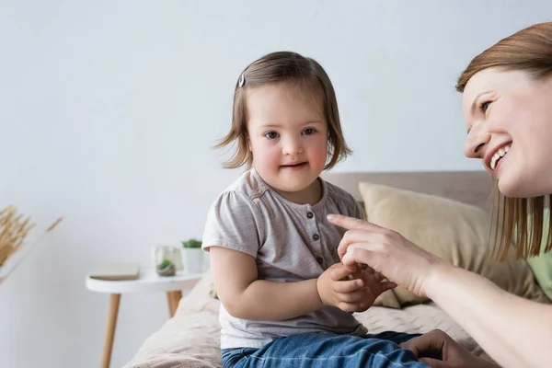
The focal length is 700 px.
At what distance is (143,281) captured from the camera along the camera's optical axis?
2.60 meters

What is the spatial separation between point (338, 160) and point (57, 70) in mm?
1827

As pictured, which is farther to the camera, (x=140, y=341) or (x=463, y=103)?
(x=140, y=341)

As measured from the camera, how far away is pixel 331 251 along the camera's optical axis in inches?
54.4

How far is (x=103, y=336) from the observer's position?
3064 mm

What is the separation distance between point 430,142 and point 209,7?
110 cm

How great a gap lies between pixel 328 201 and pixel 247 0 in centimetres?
176

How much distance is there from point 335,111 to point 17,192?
203 centimetres

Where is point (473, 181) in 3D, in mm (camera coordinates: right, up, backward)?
(789, 9, -2787)

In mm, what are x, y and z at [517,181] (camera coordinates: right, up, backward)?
(372, 4, -1074)

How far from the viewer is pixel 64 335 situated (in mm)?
3053

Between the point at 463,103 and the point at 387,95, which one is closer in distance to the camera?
the point at 463,103

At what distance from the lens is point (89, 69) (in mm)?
3016

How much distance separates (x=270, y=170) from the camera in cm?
133

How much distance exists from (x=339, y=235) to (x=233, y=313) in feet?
0.90

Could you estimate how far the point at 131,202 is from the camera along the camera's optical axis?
303 cm

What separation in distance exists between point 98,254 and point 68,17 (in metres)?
1.03

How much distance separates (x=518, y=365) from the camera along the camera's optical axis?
914 millimetres

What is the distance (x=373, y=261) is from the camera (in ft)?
3.43

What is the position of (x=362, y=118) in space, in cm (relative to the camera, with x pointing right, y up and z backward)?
(37, 28, -296)
